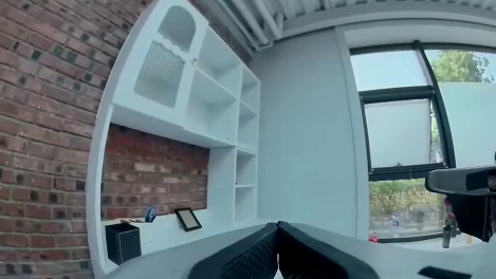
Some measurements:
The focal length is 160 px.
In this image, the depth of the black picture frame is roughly 0.764 m.
